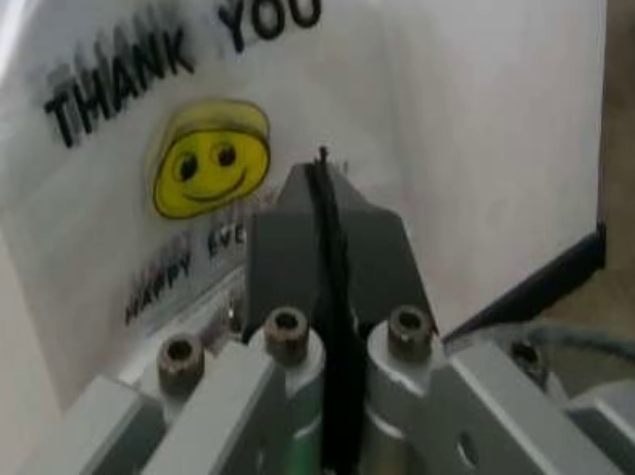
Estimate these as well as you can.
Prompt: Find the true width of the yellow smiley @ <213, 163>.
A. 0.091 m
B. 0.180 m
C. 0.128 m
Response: A. 0.091 m

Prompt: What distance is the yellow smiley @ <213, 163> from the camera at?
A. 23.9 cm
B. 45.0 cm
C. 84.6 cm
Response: B. 45.0 cm

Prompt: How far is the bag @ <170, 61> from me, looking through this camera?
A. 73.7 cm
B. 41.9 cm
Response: B. 41.9 cm

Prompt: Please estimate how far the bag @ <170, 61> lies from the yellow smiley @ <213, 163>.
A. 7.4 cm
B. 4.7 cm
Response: A. 7.4 cm

